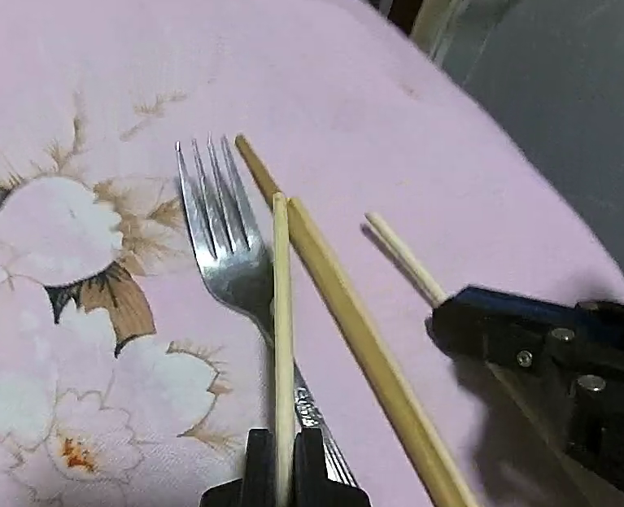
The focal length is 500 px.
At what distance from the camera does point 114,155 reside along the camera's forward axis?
0.606 ft

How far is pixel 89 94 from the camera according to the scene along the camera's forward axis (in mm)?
204

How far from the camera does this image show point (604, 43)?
0.694 meters

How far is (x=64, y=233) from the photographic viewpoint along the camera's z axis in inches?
6.15

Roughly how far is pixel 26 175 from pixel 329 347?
0.130 m

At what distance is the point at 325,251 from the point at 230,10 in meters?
0.195

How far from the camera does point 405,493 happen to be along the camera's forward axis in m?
0.134

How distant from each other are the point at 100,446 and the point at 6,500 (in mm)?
31

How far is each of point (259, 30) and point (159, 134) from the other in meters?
0.120

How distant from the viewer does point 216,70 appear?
0.784ft

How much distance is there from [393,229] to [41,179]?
138 mm

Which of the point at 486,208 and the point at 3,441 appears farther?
the point at 486,208

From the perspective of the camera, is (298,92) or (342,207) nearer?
(342,207)

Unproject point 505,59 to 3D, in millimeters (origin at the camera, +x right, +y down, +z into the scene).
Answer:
(390, -399, 902)

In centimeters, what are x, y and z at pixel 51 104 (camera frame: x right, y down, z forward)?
(-11.4, -7.0, 19.5)

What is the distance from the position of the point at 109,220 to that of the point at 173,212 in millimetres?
24

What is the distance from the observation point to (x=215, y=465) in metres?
0.125

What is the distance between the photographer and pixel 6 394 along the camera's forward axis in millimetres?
117

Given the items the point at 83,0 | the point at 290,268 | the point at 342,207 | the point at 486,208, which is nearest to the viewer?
the point at 290,268

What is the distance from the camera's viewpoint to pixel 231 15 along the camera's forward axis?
0.283 m

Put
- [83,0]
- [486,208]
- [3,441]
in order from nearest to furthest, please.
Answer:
1. [3,441]
2. [486,208]
3. [83,0]

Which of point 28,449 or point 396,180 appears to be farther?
point 396,180

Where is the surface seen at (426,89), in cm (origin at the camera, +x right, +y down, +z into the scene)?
(6.9, -9.9, 28.3)
